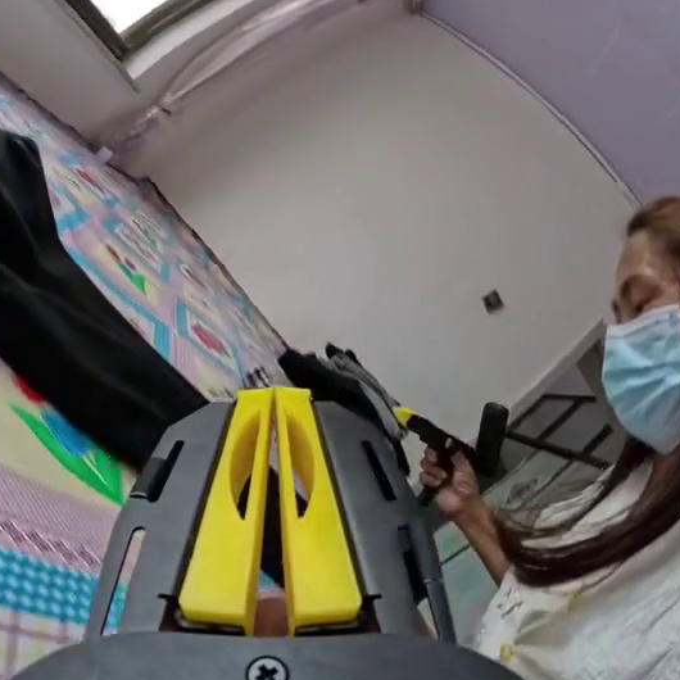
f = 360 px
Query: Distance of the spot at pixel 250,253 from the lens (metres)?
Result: Estimated at 1.683 metres.
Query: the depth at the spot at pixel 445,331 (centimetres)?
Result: I'd estimate 159.9 centimetres.
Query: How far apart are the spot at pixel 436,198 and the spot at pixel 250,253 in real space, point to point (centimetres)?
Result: 91.6 centimetres
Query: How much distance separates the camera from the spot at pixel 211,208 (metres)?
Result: 1.707 metres, roughly.
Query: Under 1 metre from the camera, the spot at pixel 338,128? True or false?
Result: false
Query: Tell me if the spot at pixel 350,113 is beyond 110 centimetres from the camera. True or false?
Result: true
